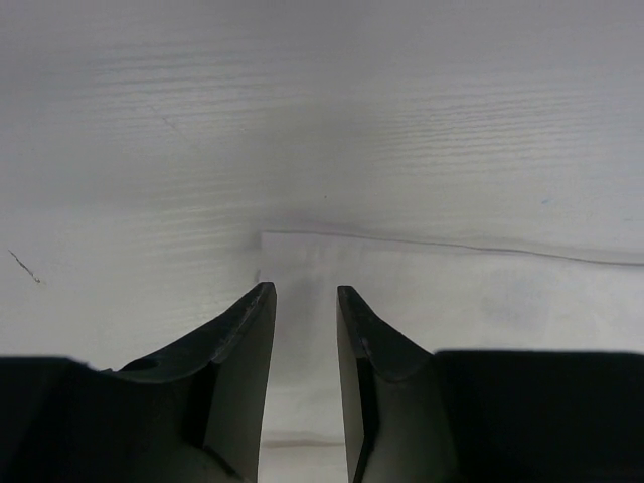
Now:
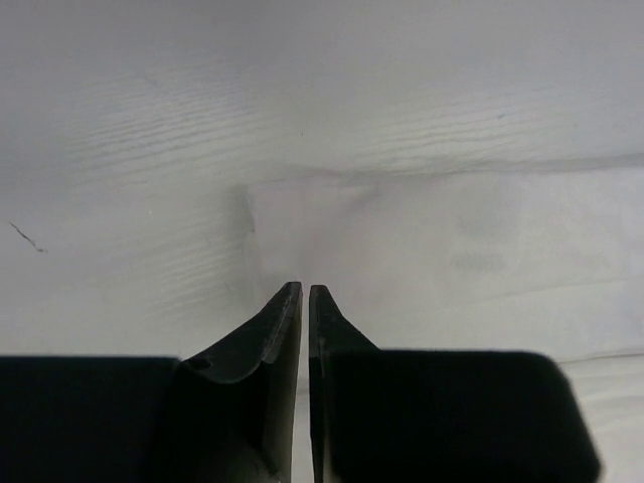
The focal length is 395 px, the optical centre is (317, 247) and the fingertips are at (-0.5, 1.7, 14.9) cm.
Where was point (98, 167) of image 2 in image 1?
[100, 197]
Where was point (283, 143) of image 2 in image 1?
[304, 199]
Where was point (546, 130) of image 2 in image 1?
[592, 220]
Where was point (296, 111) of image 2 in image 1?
[323, 168]
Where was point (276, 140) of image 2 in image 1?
[297, 195]
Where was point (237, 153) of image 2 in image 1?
[253, 202]
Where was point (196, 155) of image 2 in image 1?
[208, 197]
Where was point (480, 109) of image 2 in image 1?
[524, 189]
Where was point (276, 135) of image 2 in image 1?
[297, 190]
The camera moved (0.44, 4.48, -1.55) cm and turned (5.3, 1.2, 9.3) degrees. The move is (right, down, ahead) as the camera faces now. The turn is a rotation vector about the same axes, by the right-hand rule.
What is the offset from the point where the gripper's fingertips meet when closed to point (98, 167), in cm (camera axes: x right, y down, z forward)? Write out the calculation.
Same point in image 1: (100, 197)
Lens distortion: small
With the camera's turn undone = (100, 197) rotated by (-5.3, -1.2, -9.3) degrees = (88, 270)
Disparity in y = 270 - 167 = 103 px
Pixels from centre = 270 - 247 = 23 px
Depth = (focal length * move down - pixels from centre * move ahead) / disparity = (395 * 4.48 - 23 * (-1.55)) / 103 = (1769.6 - (-35.65)) / 103 = 1805.25 / 103 = 17.5 cm
Right of the camera = (x - centre x) * depth / focal length = (98 - 317) * 17.5 / 395 = -9.7 cm
Down from the camera = (y - centre y) * depth / focal length = (167 - 247) * 17.5 / 395 = -3.5 cm
Offset = (right, down, depth) - fingertips = (-9.7, -3.5, 17.5) - (-0.5, 1.7, 14.9) = (-9.2, -5.2, 2.6) cm
Between the fingers? no
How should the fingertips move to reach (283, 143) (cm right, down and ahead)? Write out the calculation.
Same point in image 1: (304, 199)
Lens distortion: small
With the camera's turn undone = (304, 199) rotated by (-5.3, -1.2, -9.3) degrees = (291, 239)
Disparity in y = 239 - 143 = 96 px
Pixels from centre = 239 - 247 = -8 px
Depth = (focal length * move down - pixels from centre * move ahead) / disparity = (395 * 4.48 - (-8) * (-1.55)) / 96 = (1769.6 - 12.4) / 96 = 1757.2 / 96 = 18.3 cm
Right of the camera = (x - centre x) * depth / focal length = (283 - 317) * 18.3 / 395 = -1.6 cm
Down from the camera = (y - centre y) * depth / focal length = (143 - 247) * 18.3 / 395 = -4.8 cm
Offset = (right, down, depth) - fingertips = (-1.6, -4.8, 18.3) - (-0.5, 1.7, 14.9) = (-1.1, -6.5, 3.4) cm
Between the fingers? no
